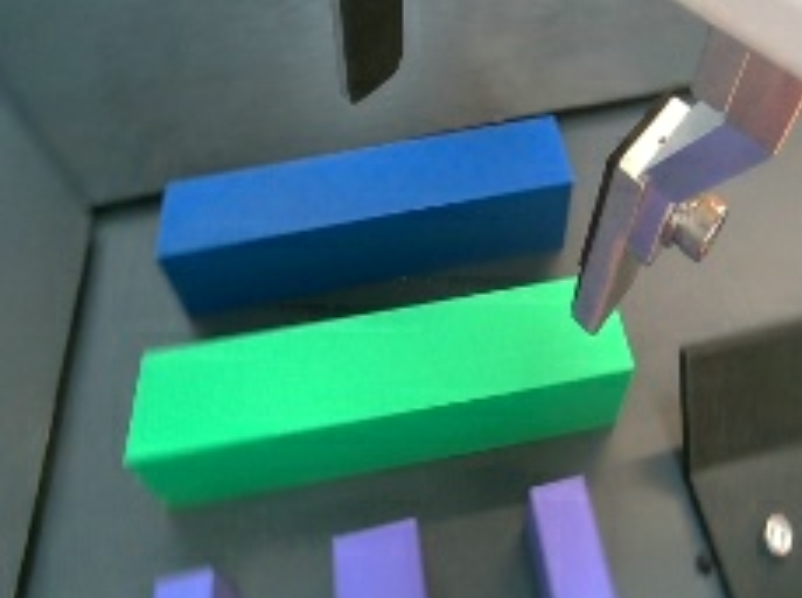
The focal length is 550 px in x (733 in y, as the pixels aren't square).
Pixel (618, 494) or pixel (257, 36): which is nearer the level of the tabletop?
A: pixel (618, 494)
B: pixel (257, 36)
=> A
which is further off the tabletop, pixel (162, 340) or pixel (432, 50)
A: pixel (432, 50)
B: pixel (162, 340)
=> A
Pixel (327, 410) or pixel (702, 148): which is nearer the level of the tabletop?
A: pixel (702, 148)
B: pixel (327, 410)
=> B
